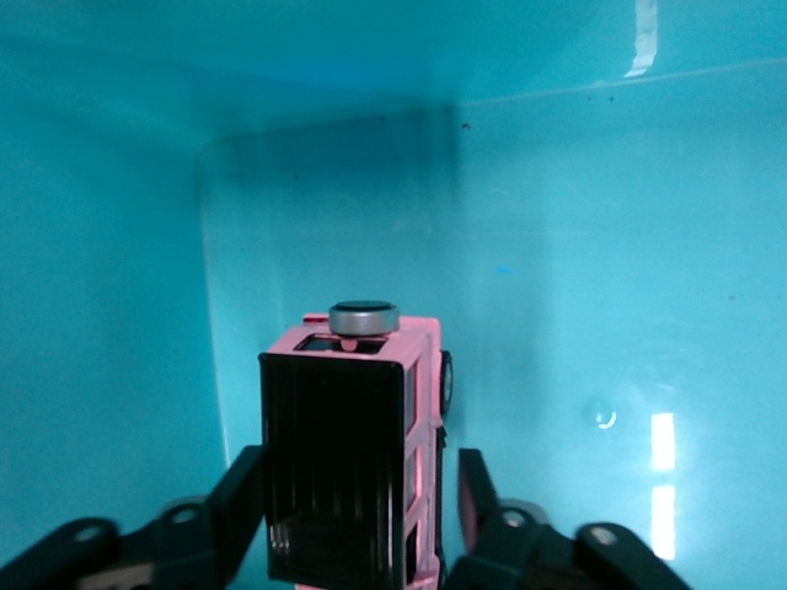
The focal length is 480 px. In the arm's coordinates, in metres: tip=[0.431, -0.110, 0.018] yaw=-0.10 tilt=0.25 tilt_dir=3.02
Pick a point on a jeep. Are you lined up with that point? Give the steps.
Jeep: pixel (358, 467)
Spot straight below the gripper: (365, 470)
Offset right in the picture: about 0.008 m
Offset up in the picture: about 0.017 m
Picture right, in the arm's axes = (cos(yaw), sin(yaw)) = (cos(-0.10), sin(-0.10)) = (0.995, -0.100)
Picture up, in the arm's axes = (-sin(yaw), cos(yaw)) = (0.100, 0.995)
Move = offset right * picture right + offset up * picture up = 0.008 * (0.995, -0.100) + 0.017 * (0.100, 0.995) = (0.010, 0.016) m
Goal = tip + move = (0.431, -0.110) + (0.010, 0.016) = (0.441, -0.094) m
Distance to move = sqrt(0.010^2 + 0.016^2) = 0.019 m
Lined up (within 0.02 m)? 0.019 < 0.02, so yes
